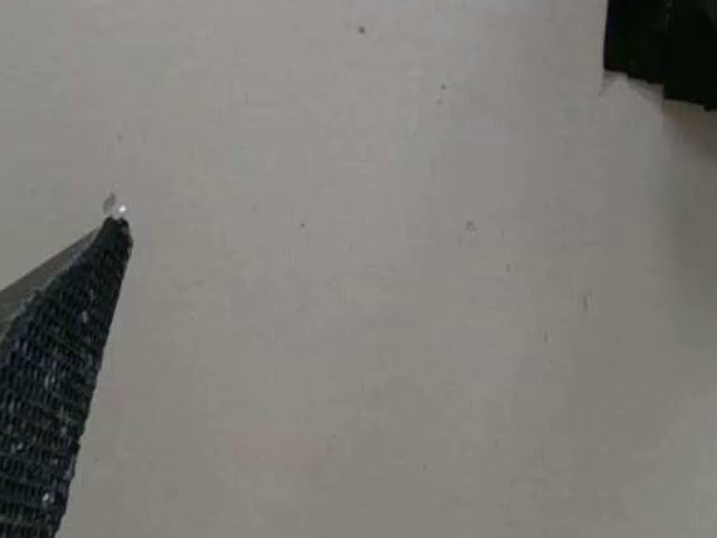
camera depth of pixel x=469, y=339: 544 mm.
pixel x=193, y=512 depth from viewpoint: 591 mm.
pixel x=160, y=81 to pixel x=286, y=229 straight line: 110 mm.
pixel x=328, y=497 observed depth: 580 mm.
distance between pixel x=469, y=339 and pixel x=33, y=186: 304 mm.
